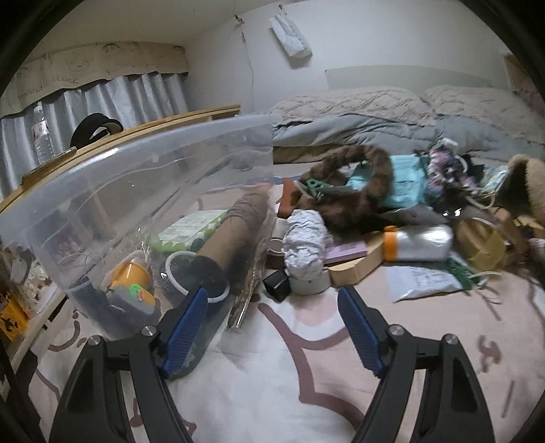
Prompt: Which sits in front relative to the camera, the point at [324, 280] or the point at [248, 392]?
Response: the point at [248, 392]

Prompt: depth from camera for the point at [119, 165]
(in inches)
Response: roughly 3.1 in

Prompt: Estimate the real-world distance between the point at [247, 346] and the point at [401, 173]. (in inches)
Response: roughly 11.1 in

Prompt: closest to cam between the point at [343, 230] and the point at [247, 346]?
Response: the point at [247, 346]

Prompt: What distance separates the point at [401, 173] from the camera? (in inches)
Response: roughly 9.3 in

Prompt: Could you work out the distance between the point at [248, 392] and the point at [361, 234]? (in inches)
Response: roughly 8.5 in

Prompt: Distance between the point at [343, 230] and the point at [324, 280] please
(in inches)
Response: roughly 2.7 in

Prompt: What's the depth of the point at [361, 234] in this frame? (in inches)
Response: roughly 9.7 in

